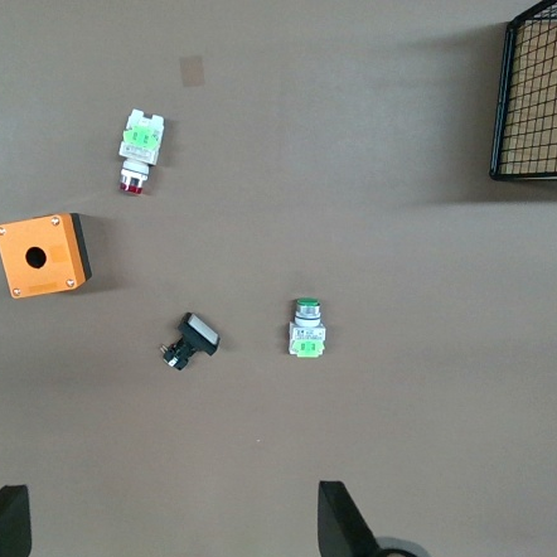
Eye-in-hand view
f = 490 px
how much do i slide the jaws over and up or down so they're lined up on the red button seen at 137,150
Report lengths in mm. Number only. Count right and up as positive.
-63, +195

Give me the depth of the red button seen at 137,150. Report lengths in mm. Number only.
507

